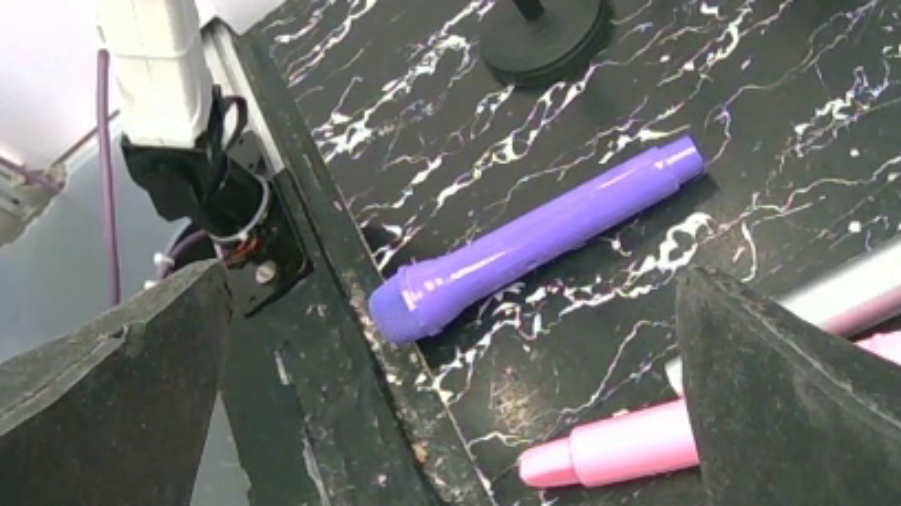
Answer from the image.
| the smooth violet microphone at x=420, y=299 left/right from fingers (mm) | left: 23 |
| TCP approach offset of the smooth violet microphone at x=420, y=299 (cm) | 21.1 |
